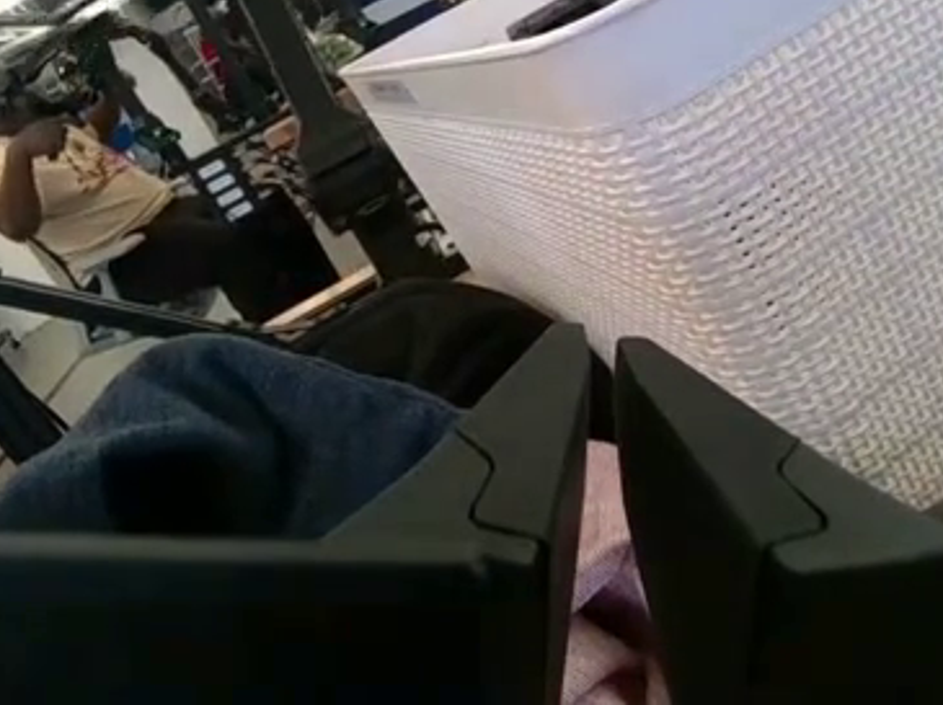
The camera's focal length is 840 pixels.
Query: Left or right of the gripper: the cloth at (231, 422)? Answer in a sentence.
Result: Horizontally, the cloth at (231, 422) is offset from the gripper to the left.
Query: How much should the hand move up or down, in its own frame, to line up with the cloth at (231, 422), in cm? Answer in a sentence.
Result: To bring the jaws onto the cloth at (231, 422) vertically in the wrist view, the gripper should travel 8.7 cm down.
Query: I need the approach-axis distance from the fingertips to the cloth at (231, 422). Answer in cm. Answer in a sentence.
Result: The forward offset of the cloth at (231, 422) from the gripper's fingertips along the approach axis is 12.5 cm.
